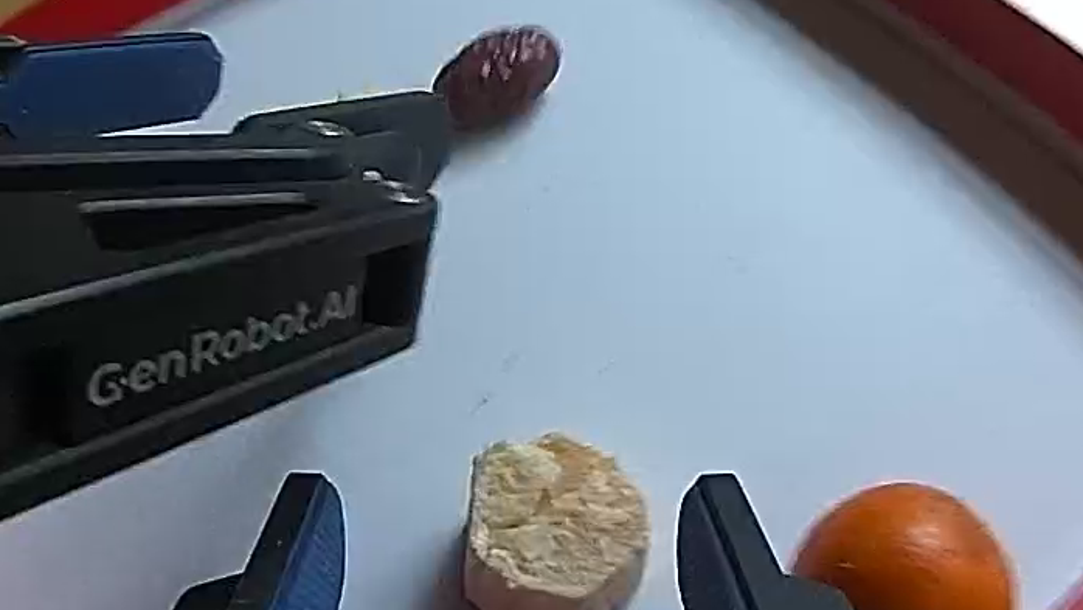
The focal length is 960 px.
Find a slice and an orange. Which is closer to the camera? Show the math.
Slice: pixel (560, 520), depth ~ 13.8 cm
Orange: pixel (922, 570), depth ~ 11.3 cm
Depths: 11.3 < 13.8
Closer: orange
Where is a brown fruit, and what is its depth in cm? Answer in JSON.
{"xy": [500, 73], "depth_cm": 20.6}
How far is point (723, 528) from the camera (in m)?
0.104
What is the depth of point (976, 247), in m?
0.180
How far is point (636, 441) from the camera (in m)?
0.163
